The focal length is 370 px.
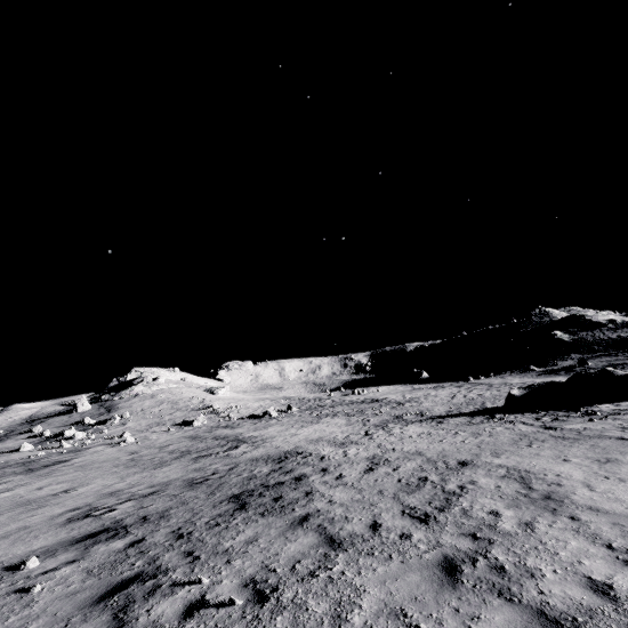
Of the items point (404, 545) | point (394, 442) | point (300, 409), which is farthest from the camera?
point (300, 409)

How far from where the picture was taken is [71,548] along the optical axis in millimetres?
8597

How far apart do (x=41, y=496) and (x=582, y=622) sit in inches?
770

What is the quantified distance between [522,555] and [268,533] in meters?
5.13

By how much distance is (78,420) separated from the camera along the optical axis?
70044 millimetres

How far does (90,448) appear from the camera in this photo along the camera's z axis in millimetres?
36877

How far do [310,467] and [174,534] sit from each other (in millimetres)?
7408

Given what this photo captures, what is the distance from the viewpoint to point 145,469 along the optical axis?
19.5m

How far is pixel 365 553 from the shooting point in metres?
6.69

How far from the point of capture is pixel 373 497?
33.3ft

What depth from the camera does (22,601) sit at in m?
6.17

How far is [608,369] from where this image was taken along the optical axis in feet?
90.8

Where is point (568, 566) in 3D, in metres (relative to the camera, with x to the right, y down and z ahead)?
(3.84, 3.88, 5.52)

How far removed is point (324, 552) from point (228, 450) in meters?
18.4

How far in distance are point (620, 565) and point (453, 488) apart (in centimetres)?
500

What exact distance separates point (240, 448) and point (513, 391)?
2160 cm

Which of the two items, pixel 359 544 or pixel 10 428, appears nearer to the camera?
pixel 359 544

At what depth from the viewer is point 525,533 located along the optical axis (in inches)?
268

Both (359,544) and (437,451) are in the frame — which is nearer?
(359,544)

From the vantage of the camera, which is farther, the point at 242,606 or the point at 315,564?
the point at 315,564

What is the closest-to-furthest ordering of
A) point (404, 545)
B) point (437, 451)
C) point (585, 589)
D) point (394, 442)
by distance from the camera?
1. point (585, 589)
2. point (404, 545)
3. point (437, 451)
4. point (394, 442)

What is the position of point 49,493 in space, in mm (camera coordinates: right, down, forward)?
(-12085, 8319, 15754)

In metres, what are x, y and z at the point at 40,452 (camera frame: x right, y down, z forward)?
(-28.29, 14.58, 35.82)
